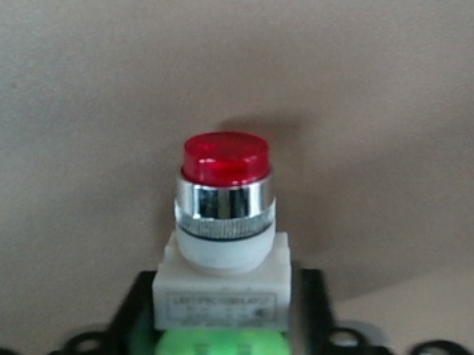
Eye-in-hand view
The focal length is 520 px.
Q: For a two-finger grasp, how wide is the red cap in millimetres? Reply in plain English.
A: Just about 22 millimeters.
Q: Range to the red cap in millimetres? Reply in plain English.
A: It's 132 millimeters away.
